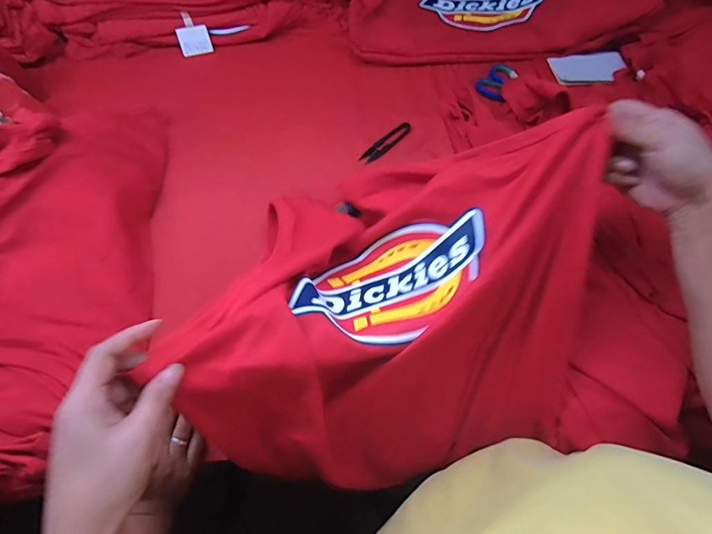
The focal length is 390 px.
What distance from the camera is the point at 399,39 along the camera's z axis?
2.249ft

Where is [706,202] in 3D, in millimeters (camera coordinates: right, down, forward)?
(288, -53, 323)

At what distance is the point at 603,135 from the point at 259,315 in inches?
13.46

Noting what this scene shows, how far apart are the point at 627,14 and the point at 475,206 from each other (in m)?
0.465

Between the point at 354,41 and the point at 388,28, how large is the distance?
0.066m

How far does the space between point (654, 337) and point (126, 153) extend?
705mm

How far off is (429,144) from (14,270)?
0.561m

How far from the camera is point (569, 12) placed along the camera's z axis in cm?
64.9

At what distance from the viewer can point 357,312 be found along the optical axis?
0.374 meters

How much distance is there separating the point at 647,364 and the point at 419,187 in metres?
0.310

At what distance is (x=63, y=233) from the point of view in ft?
1.562

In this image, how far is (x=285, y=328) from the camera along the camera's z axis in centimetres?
32.9

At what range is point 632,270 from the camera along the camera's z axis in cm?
45.7

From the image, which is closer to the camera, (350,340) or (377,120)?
(350,340)

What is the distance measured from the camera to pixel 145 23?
2.263 ft

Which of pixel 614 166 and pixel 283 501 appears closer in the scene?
pixel 614 166

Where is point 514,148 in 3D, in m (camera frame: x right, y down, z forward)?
(0.155, -0.116, 0.383)

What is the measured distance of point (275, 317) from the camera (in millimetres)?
333

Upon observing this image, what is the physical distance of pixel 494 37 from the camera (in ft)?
2.268

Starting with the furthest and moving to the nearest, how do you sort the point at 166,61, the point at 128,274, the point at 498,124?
the point at 166,61 > the point at 498,124 > the point at 128,274

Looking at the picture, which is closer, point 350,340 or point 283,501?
point 350,340

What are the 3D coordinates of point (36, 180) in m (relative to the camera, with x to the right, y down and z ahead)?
(-0.385, -0.105, 0.474)

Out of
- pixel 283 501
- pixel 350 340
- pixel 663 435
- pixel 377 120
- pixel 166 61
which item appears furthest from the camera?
pixel 283 501
